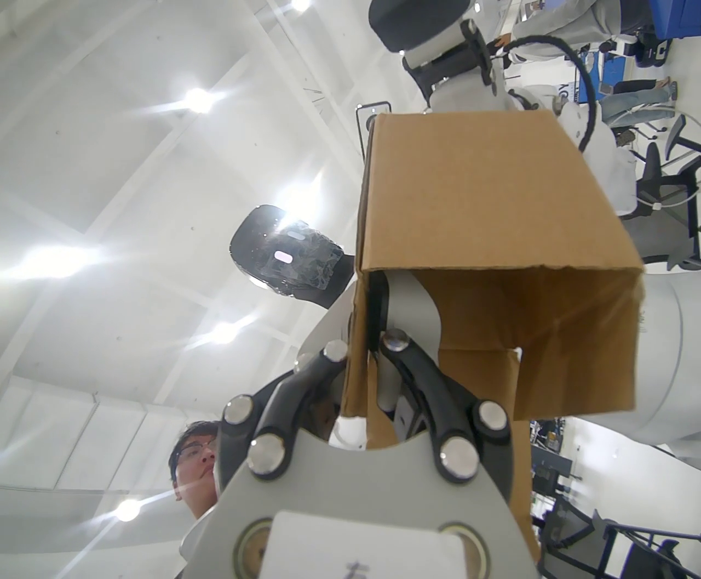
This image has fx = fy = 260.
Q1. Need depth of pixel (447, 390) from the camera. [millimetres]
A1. Looks like 72 millimetres.

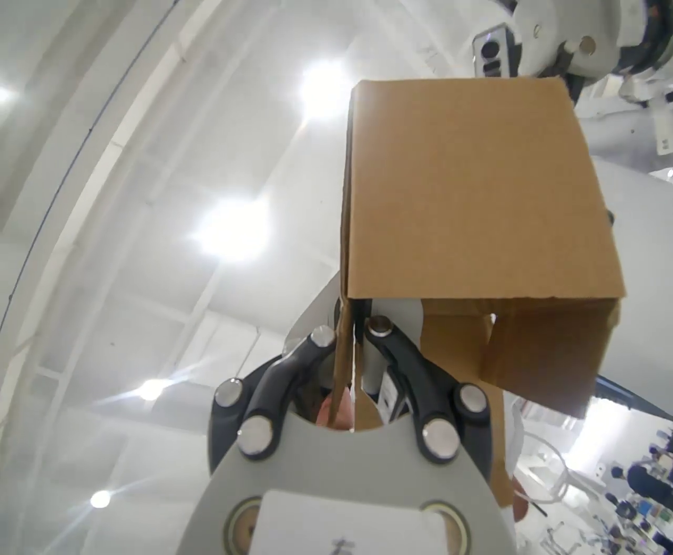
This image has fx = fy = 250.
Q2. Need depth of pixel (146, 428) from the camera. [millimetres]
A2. Looks like 4139 millimetres.

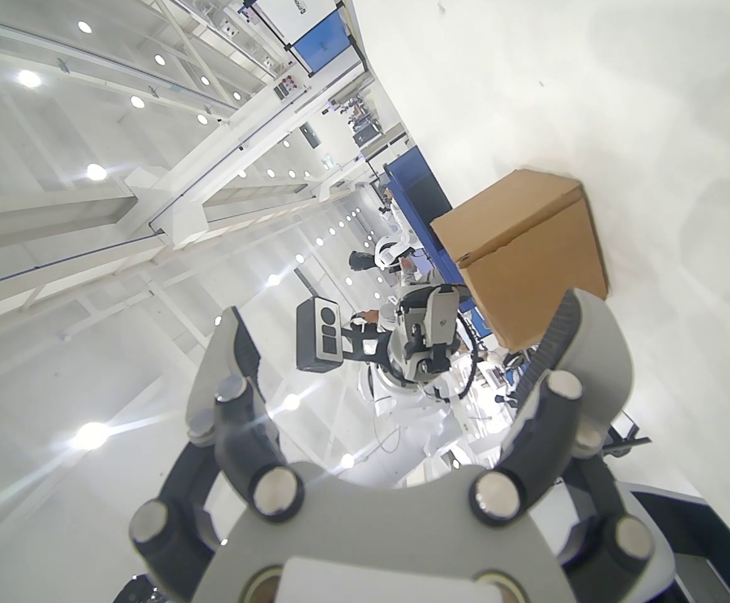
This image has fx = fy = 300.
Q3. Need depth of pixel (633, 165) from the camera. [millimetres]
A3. Looks like 114 millimetres.

